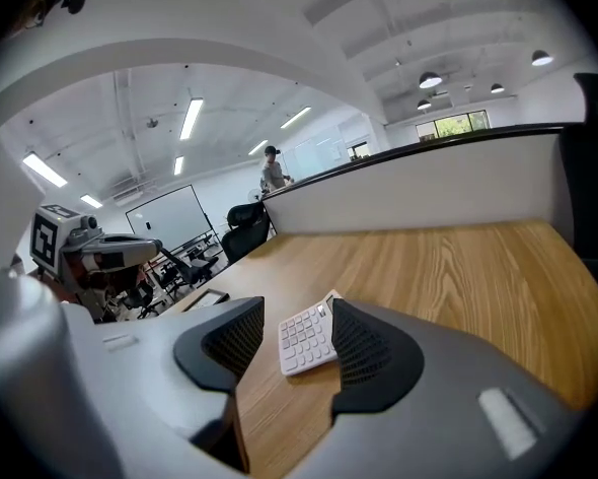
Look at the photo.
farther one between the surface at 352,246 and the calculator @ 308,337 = surface at 352,246
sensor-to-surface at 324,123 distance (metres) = 4.330
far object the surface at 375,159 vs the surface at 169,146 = surface at 169,146
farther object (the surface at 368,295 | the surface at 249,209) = surface at 249,209
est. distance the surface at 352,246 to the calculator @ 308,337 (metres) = 0.352
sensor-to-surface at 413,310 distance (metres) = 0.234
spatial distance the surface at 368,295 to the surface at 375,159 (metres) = 0.424
